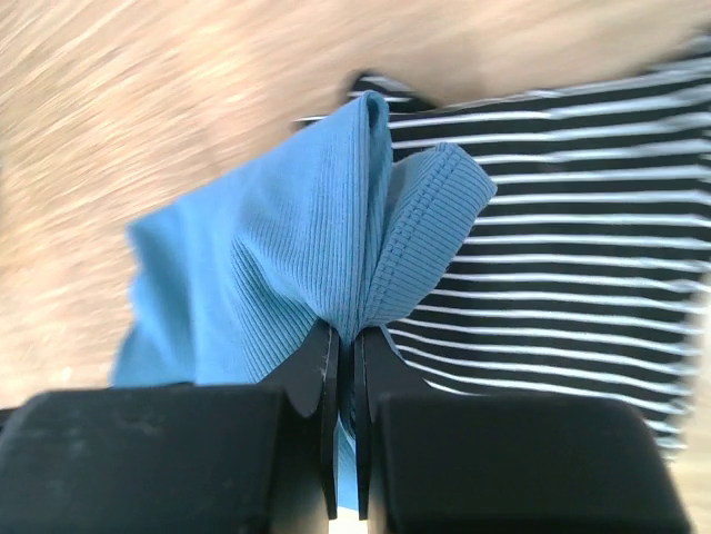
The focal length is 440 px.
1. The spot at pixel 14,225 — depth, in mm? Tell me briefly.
The distance from the camera to the spot at pixel 14,225 is 426 millimetres.
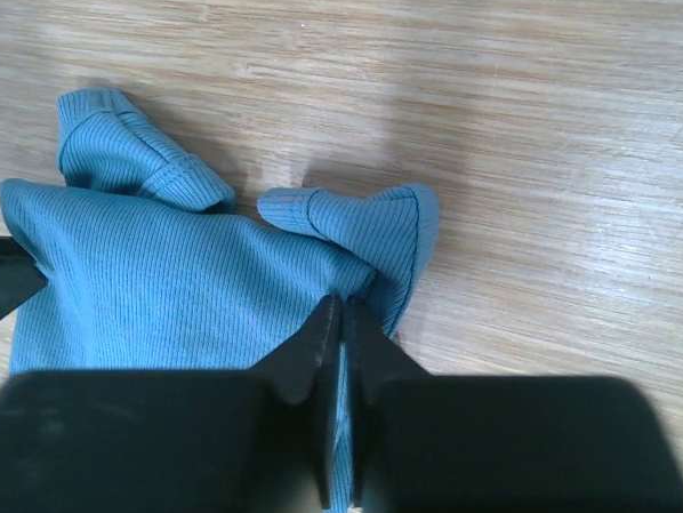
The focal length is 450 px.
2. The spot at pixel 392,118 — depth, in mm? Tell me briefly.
The distance from the camera to the spot at pixel 392,118 is 142 millimetres.
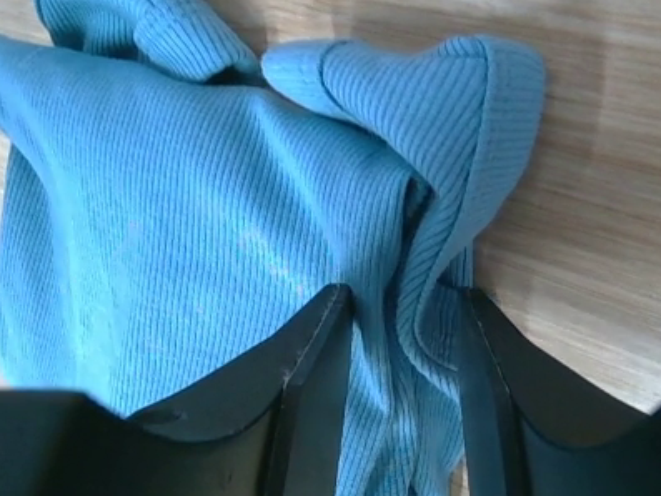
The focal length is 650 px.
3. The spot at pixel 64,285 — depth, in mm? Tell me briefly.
The distance from the camera to the spot at pixel 64,285 is 203 millimetres.
